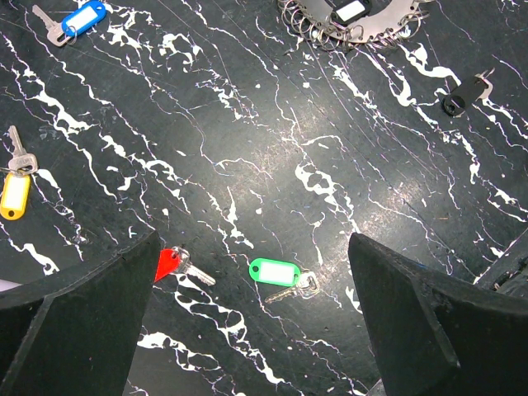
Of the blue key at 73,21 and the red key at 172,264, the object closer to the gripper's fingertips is the red key.
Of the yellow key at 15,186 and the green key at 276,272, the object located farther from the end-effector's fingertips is the yellow key.
